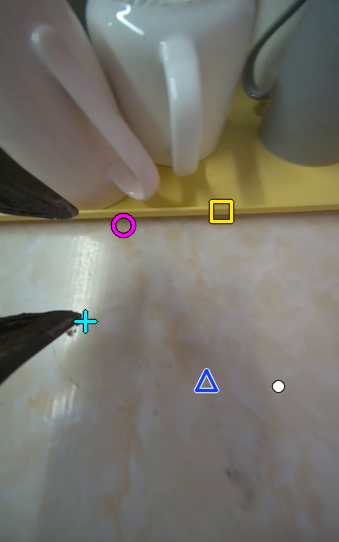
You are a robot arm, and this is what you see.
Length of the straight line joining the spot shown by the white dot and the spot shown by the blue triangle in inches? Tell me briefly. About 1.5 in, straight-line.
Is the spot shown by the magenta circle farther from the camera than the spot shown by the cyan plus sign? Yes
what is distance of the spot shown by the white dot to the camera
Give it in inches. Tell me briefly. Approximately 4.2 in.
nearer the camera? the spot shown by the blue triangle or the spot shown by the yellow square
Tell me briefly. It looks like the spot shown by the blue triangle is nearer.
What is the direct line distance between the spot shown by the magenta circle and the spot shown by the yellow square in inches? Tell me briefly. Somewhere around 2.8 in.
